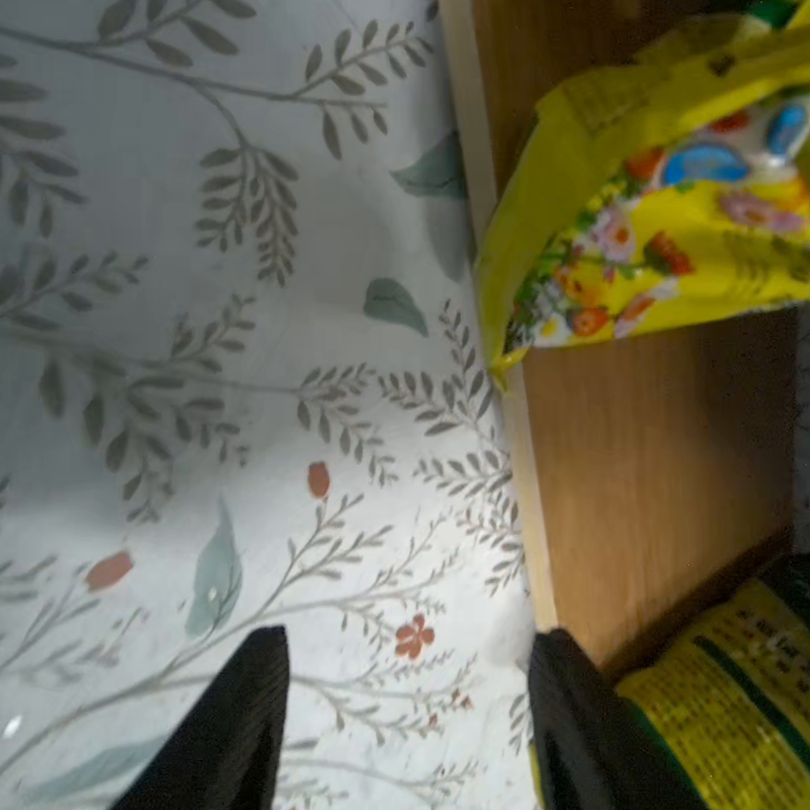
Camera depth of the yellow flowered bag at (682,228) relative to the yellow-and-green bag at (741,709): closer.
Looking at the yellow-and-green bag at (741,709), you'd find the gripper off to the left in this shot.
the way the yellow flowered bag at (682,228) has to move sideways to be horizontally centred in the shot: left.
